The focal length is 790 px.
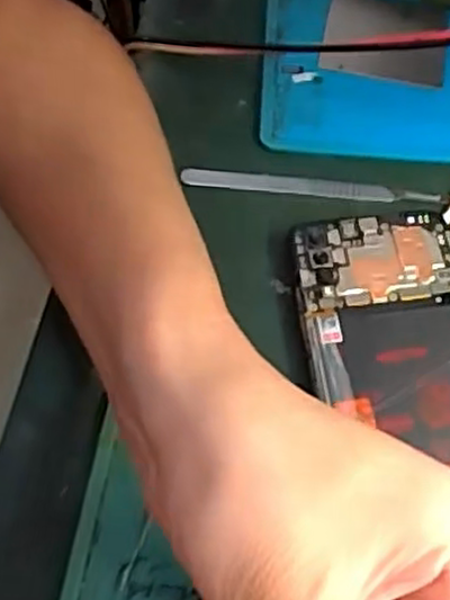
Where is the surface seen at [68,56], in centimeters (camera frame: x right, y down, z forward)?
(-6.3, -9.9, 31.6)

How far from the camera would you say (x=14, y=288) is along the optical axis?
4.023 ft

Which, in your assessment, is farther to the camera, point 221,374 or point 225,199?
point 225,199

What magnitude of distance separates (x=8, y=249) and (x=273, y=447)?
108.1cm

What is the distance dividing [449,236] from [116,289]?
0.16 meters

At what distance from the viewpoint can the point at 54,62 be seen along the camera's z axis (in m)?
0.32

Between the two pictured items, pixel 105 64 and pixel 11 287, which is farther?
pixel 11 287

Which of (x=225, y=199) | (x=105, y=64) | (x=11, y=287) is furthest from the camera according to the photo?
(x=11, y=287)

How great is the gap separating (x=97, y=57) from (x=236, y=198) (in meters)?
0.09

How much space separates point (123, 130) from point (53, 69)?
1.84 inches

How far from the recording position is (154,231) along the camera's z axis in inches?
10.07

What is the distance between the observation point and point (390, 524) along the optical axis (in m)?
0.20

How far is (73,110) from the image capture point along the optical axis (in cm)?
30.0

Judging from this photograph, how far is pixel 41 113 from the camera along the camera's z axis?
304mm

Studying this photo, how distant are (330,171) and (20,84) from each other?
0.14m

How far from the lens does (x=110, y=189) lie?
0.27 m

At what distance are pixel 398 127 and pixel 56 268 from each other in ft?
0.61

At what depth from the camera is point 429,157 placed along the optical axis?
37.1 centimetres

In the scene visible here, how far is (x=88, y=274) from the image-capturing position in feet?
0.88

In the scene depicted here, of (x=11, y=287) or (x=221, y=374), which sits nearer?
(x=221, y=374)

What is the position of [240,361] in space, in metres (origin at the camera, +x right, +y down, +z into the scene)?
(0.005, 0.016, 0.221)

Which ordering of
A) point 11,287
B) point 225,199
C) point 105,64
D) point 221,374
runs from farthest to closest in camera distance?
1. point 11,287
2. point 225,199
3. point 105,64
4. point 221,374

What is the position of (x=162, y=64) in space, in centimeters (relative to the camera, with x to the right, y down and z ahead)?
(-3.2, -12.0, 39.1)
